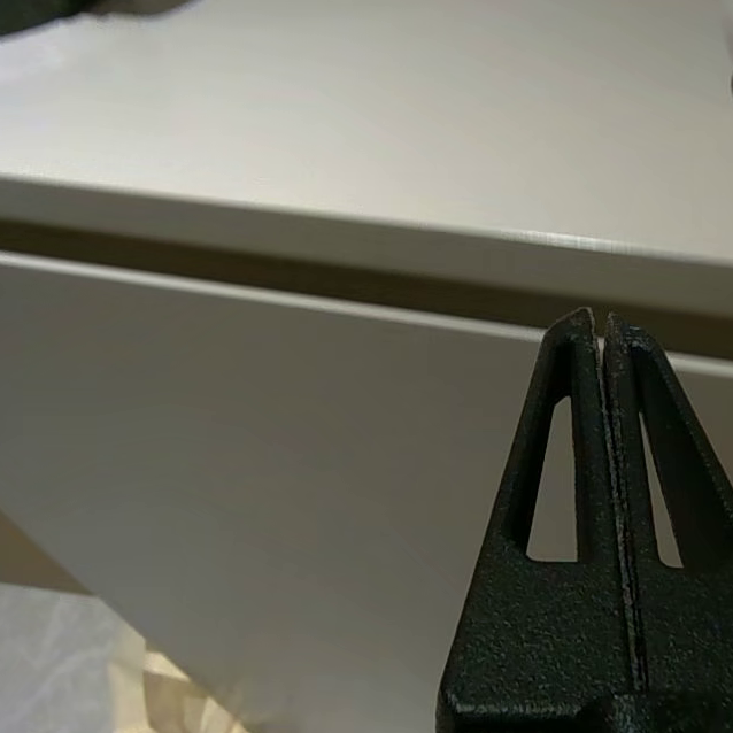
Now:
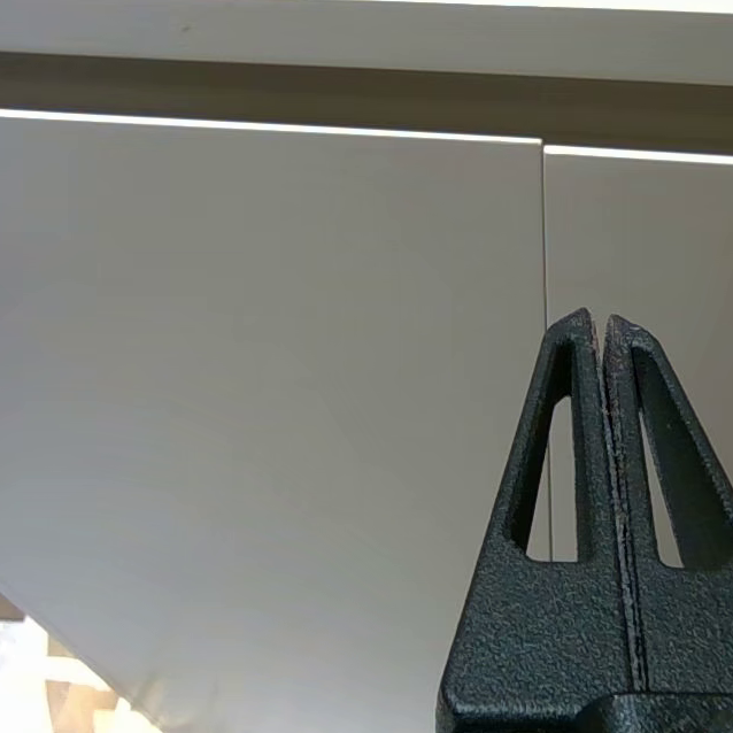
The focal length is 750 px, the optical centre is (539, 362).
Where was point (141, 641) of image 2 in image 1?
[231, 657]
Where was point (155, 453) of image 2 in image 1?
[257, 529]
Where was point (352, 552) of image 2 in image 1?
[429, 622]
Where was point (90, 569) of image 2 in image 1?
[190, 601]
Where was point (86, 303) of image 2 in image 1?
[206, 419]
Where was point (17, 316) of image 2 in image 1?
[144, 420]
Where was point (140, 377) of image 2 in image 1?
[249, 476]
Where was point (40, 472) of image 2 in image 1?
[153, 529]
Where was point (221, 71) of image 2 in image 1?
[342, 265]
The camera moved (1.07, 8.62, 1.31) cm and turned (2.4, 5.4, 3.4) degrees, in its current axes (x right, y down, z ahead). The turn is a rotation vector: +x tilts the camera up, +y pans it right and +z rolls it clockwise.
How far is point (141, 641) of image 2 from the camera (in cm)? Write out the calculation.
In image 1: (231, 657)
Lens distortion: small
Without the rotation = (231, 657) rotated by (-2.4, -5.4, -3.4) degrees = (159, 729)
Disparity in y = 729 - 641 = 88 px
Pixels from centre = 729 - 362 = 367 px
Depth = (focal length * move down - pixels from centre * move ahead) / disparity = (750 * 8.62 - 367 * 1.31) / 88 = (6465 - 480.77) / 88 = 5984.23 / 88 = 68.0 cm
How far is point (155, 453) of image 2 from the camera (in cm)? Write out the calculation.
In image 1: (257, 529)
Lens distortion: small
Without the rotation = (257, 529) rotated by (-2.4, -5.4, -3.4) degrees = (182, 589)
Disparity in y = 589 - 453 = 136 px
Pixels from centre = 589 - 362 = 227 px
Depth = (focal length * move down - pixels from centre * move ahead) / disparity = (750 * 8.62 - 227 * 1.31) / 136 = (6465 - 297.37) / 136 = 6167.63 / 136 = 45.4 cm
